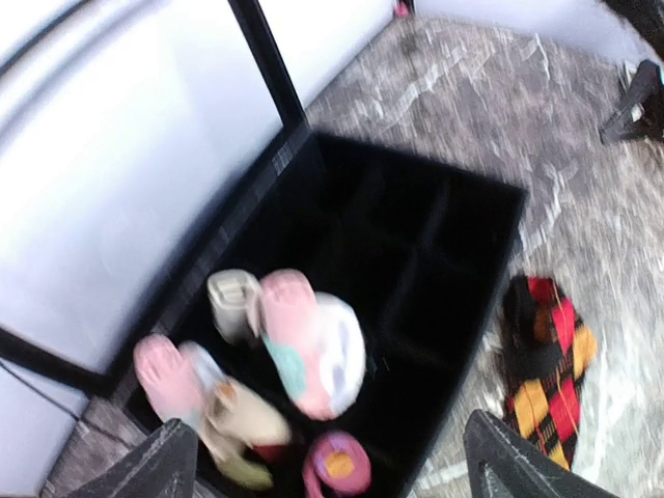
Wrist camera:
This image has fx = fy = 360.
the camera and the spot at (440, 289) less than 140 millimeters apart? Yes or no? no
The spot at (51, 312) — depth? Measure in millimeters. 221 millimeters or so.
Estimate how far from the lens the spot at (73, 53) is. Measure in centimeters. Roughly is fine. 17 centimeters or so.
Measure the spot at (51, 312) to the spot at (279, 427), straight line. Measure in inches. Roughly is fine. It comes to 8 inches.
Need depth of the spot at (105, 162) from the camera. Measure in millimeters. Approximately 232 millimeters.
